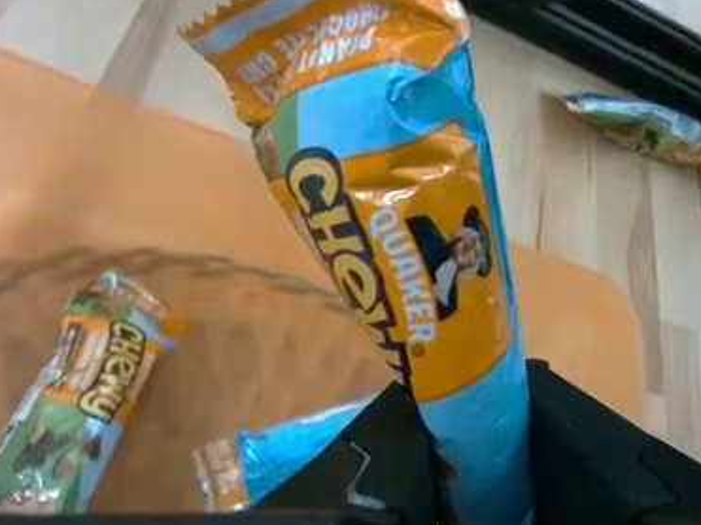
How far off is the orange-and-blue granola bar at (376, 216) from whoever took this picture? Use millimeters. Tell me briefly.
The estimated depth of the orange-and-blue granola bar at (376, 216) from the camera is 69 mm.
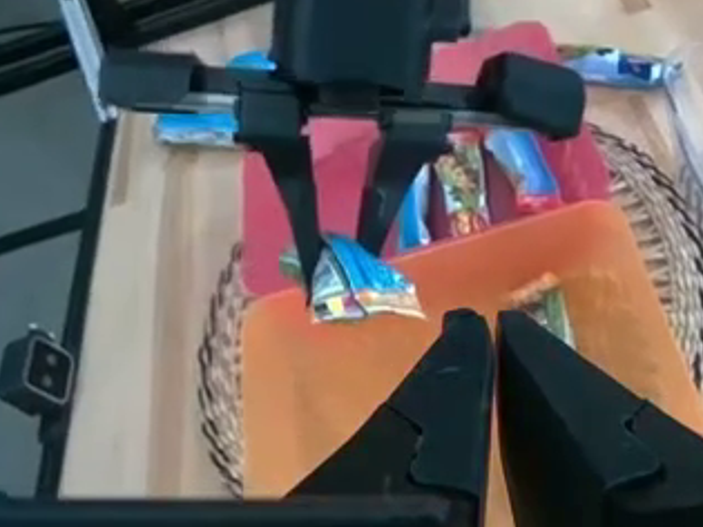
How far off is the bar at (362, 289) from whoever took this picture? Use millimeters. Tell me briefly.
The estimated depth of the bar at (362, 289) from the camera is 273 mm.
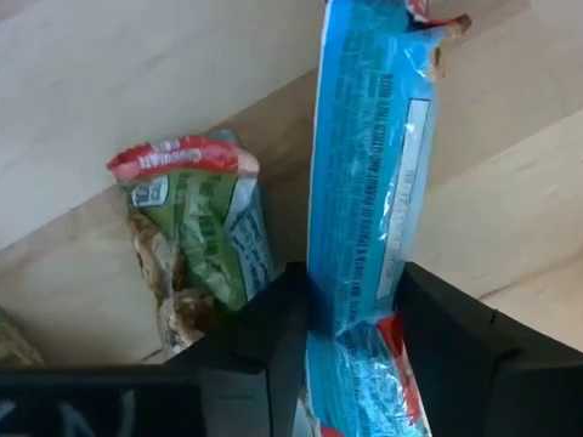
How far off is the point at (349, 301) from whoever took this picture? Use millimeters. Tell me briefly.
The estimated depth of the point at (349, 301) from the camera is 87 mm.
